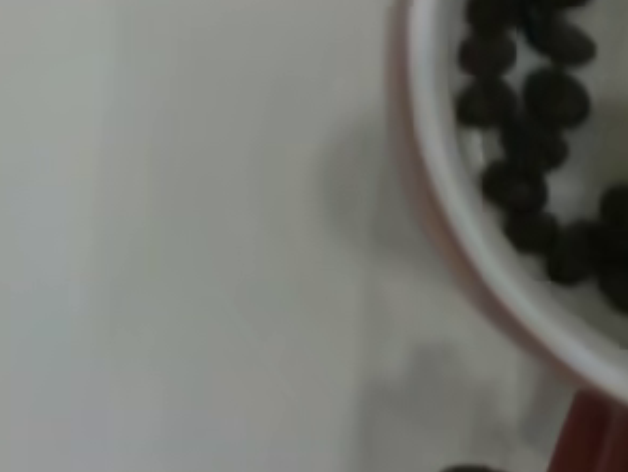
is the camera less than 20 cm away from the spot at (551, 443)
No.
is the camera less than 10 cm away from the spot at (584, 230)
No.
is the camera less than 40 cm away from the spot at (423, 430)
Yes.
